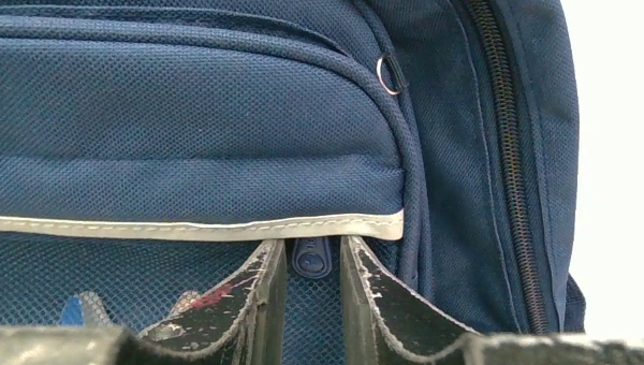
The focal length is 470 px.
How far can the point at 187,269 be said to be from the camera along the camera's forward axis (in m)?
0.14

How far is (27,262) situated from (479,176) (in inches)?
5.69

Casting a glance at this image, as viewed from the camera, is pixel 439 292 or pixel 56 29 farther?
pixel 439 292

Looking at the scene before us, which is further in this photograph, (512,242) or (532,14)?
(512,242)

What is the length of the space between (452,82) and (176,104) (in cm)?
8.8

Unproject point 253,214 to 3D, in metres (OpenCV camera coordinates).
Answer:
(-0.019, 0.009, 0.130)

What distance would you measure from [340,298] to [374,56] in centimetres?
7.6

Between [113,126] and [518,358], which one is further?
[113,126]

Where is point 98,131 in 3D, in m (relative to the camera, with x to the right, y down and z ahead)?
(-0.058, -0.013, 0.120)

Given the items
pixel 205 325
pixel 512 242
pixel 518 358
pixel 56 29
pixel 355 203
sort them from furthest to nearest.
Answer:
pixel 512 242, pixel 355 203, pixel 56 29, pixel 205 325, pixel 518 358

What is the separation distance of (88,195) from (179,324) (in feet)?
0.20

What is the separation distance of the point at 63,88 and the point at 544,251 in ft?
0.51

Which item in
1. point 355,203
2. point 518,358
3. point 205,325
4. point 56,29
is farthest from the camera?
point 355,203

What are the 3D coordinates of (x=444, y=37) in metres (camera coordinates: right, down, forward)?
(0.039, -0.046, 0.146)

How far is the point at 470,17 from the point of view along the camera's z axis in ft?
0.46

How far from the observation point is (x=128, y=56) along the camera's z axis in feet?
0.38

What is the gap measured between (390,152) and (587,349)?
0.12 m

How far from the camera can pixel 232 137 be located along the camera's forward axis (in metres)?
0.13

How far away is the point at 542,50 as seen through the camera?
13.6 centimetres

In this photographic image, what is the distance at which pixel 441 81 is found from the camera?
15.4 cm

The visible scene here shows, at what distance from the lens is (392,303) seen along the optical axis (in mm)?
89

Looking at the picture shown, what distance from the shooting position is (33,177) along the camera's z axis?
121mm

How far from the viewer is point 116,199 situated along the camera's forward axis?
124 millimetres
